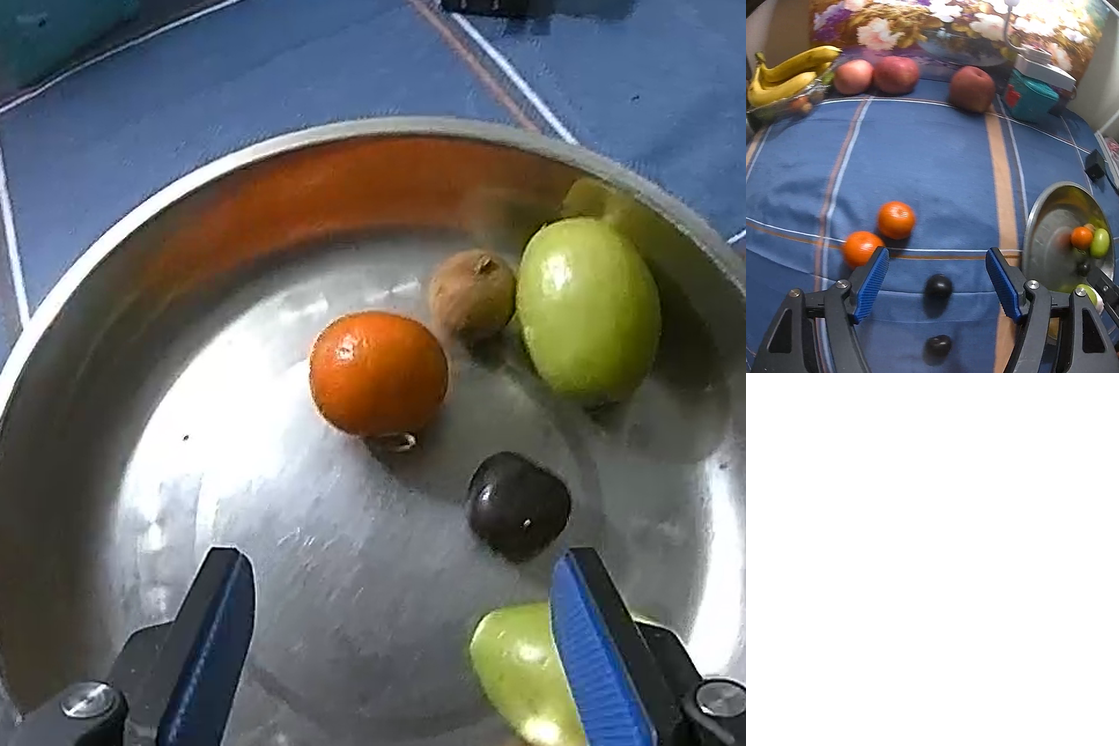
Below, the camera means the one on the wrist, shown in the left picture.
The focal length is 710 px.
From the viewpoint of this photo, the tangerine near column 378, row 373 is 17.7 centimeters away.
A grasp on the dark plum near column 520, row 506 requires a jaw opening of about 2.7 centimeters.
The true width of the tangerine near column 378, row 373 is 3.7 centimeters.
